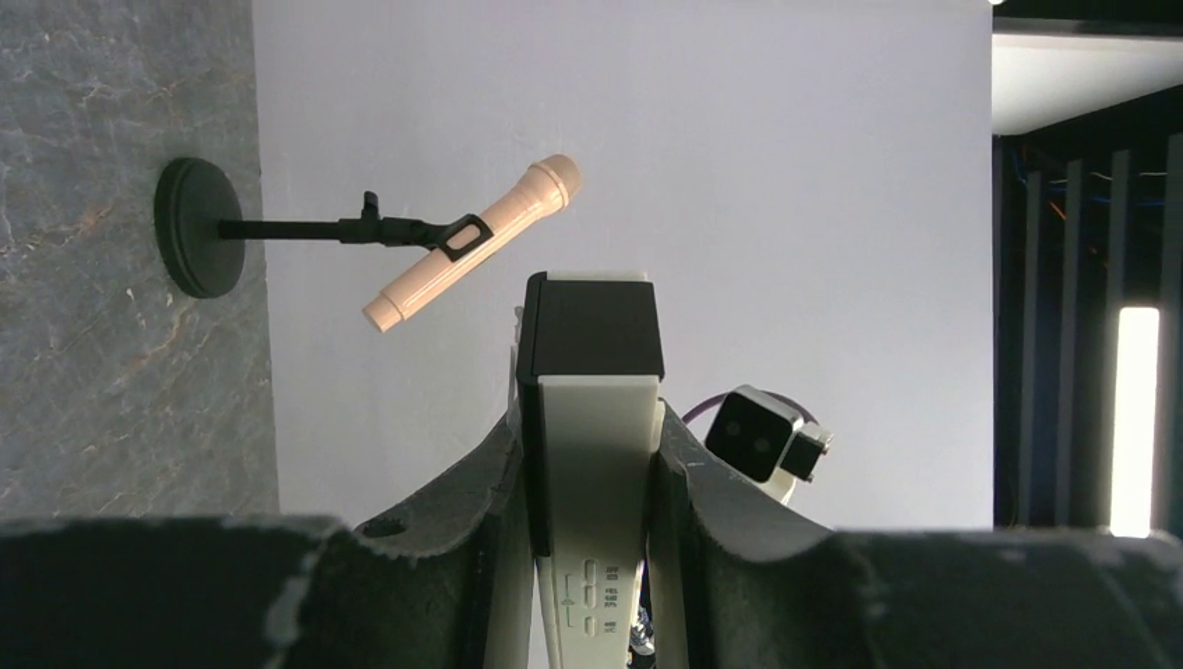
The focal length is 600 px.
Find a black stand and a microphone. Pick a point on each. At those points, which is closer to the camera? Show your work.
Black stand: at (202, 230), depth ≈ 47.9 cm
Microphone: at (544, 191), depth ≈ 54.5 cm
Compare the depths: 47.9 < 54.5
Closer: black stand
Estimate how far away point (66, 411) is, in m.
0.35
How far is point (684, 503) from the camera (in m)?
0.08
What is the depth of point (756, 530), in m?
0.07
